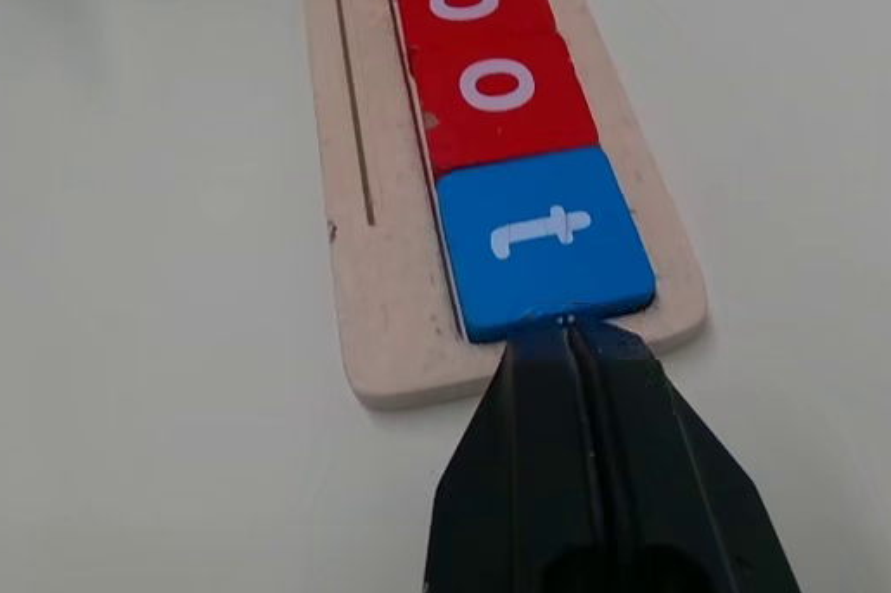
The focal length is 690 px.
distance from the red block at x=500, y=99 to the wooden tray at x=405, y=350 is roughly five centimetres
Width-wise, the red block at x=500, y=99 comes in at three centimetres.
